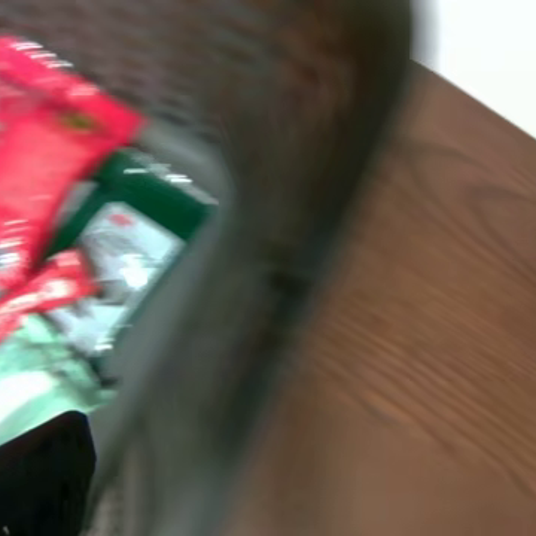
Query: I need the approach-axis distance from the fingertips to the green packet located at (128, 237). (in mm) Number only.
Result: 279
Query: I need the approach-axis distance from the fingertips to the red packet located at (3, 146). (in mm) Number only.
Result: 269
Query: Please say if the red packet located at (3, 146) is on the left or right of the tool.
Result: left
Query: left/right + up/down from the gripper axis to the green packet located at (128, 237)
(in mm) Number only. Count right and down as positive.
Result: (-148, 72)
